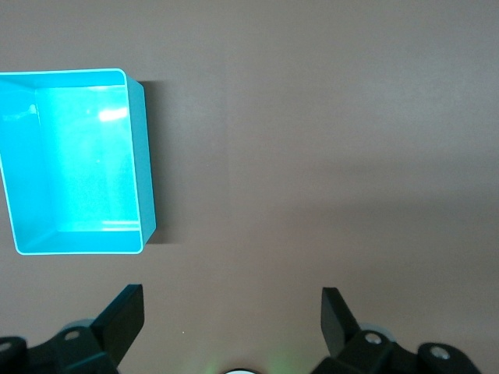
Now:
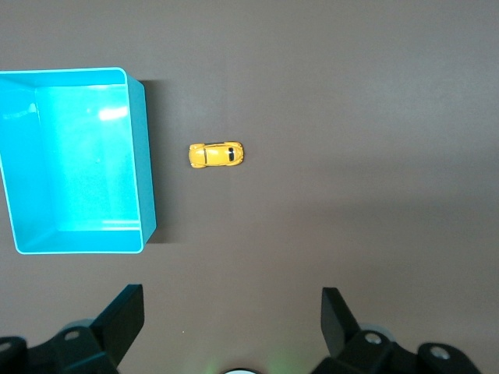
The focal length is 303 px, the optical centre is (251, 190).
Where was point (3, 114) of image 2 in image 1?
[3, 116]
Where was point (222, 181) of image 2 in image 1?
[222, 181]
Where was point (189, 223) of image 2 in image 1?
[189, 223]
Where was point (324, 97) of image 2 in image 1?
[323, 97]
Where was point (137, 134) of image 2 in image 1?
[137, 135]
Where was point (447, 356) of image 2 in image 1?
on the gripper
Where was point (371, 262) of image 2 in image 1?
[371, 262]
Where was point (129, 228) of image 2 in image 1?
[128, 229]
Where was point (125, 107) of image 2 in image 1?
[125, 107]
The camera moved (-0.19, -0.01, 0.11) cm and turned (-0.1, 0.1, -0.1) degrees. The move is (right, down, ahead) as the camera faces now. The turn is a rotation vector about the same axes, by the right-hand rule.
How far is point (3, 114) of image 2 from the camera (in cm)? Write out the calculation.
In image 1: (3, 116)
Lens distortion: small
With the camera's turn undone = (3, 116) rotated by (0.1, -0.1, 0.1) degrees = (2, 115)
Shift in x = 2 − 3 = -1 px, too small to triangulate
Estimated depth ≈ 52.7 cm
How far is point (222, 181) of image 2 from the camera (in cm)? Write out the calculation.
In image 1: (222, 181)
Lens distortion: small
With the camera's turn undone = (222, 181) rotated by (0.1, -0.1, 0.1) degrees = (221, 180)
Shift in x = 221 − 222 = -1 px, too small to triangulate
Estimated depth ≈ 61.8 cm
